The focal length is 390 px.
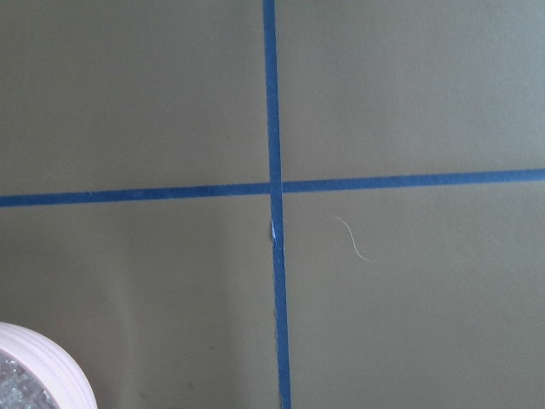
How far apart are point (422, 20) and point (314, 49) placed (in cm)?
9.7

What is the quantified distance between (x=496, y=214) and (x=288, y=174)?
18.5cm

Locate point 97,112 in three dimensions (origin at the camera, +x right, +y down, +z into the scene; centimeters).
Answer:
(-15.4, -8.0, 34.4)

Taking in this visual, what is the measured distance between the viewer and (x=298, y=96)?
1.124 ft

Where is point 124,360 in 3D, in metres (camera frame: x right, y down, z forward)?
(-0.132, 0.139, 0.349)

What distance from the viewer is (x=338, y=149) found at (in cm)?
34.3

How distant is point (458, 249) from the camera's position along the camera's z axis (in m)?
0.345

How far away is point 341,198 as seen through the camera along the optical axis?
1.130 ft

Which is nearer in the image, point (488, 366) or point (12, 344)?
point (12, 344)

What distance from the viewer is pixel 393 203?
1.129ft

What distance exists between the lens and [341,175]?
34.4cm

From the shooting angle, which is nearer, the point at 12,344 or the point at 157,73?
the point at 12,344

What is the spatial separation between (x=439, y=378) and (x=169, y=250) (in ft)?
0.866

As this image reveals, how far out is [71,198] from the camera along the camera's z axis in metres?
0.346

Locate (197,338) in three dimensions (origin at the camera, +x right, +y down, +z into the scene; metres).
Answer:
(-0.068, 0.120, 0.348)

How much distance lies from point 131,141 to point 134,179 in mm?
33

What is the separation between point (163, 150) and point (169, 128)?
20 millimetres

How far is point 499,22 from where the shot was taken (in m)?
0.340

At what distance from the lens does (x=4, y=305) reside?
349mm

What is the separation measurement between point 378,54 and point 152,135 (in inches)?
8.23
